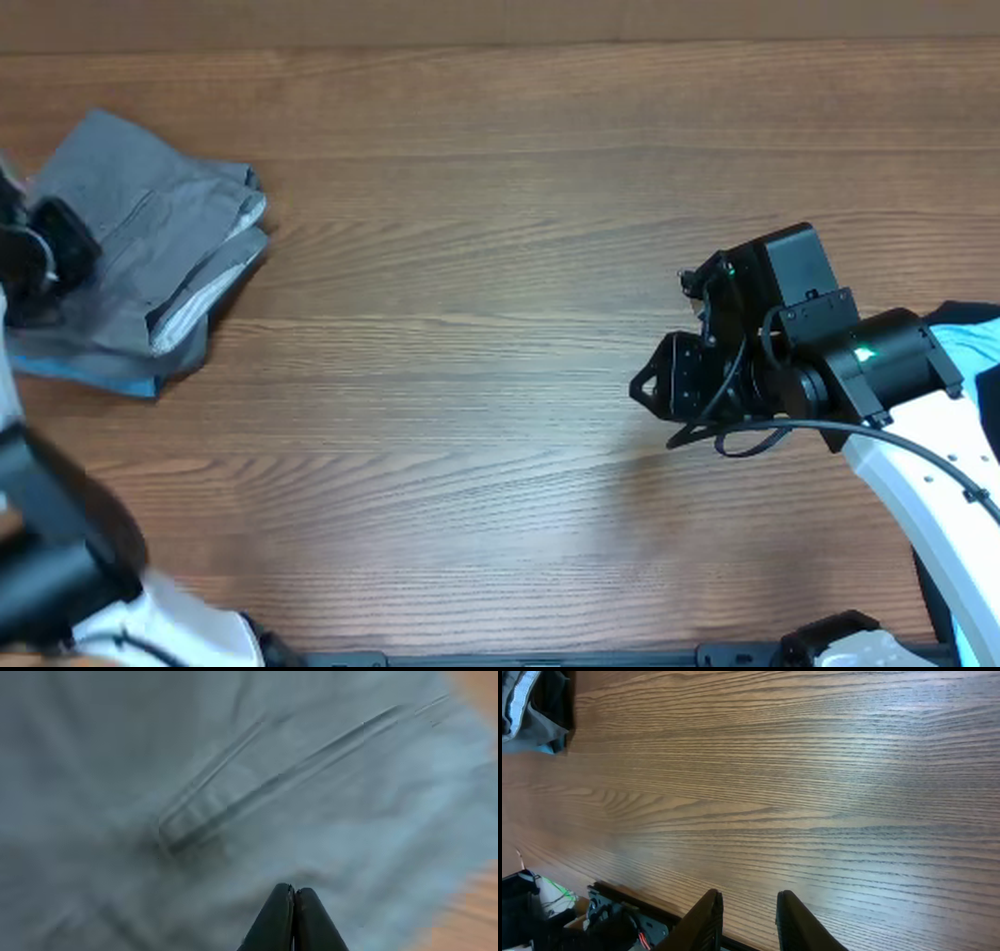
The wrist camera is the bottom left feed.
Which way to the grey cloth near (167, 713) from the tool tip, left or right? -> left
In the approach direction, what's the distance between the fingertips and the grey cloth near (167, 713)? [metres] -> 0.141
